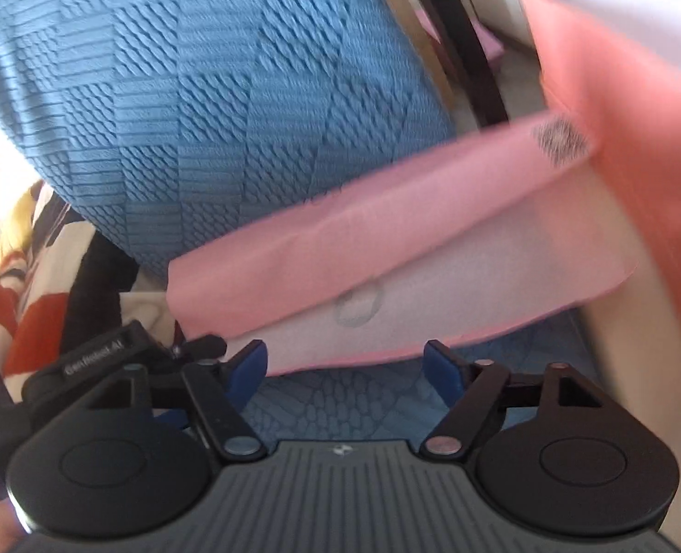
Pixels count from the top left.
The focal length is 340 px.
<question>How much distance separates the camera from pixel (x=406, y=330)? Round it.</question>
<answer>0.24 meters</answer>
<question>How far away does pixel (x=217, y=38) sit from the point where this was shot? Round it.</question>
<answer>0.21 meters</answer>
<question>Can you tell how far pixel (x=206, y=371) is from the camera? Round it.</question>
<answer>0.09 meters</answer>
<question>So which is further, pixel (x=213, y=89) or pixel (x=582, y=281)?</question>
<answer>pixel (x=213, y=89)</answer>
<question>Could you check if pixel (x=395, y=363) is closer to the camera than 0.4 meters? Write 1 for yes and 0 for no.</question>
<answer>1</answer>
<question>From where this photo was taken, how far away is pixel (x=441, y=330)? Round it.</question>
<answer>0.22 meters</answer>
